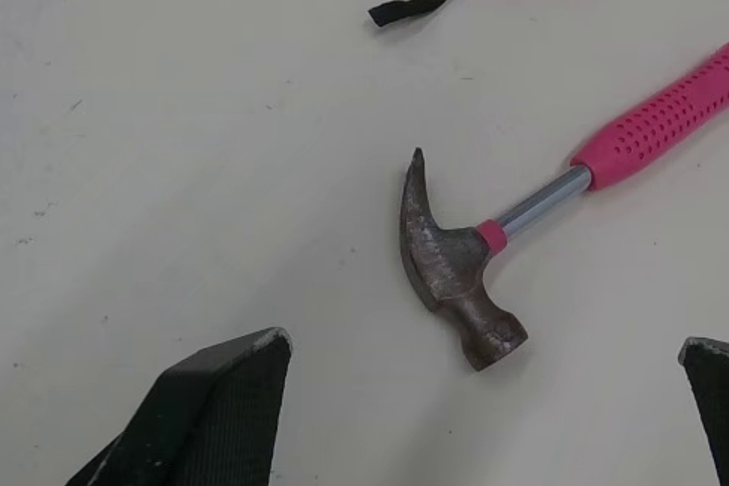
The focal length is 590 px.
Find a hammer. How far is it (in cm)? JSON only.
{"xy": [443, 260], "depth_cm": 18.7}
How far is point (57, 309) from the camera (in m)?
0.168
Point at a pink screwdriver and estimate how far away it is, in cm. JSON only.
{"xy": [627, 144], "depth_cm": 21.5}
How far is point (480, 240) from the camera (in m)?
0.190
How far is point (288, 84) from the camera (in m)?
0.204
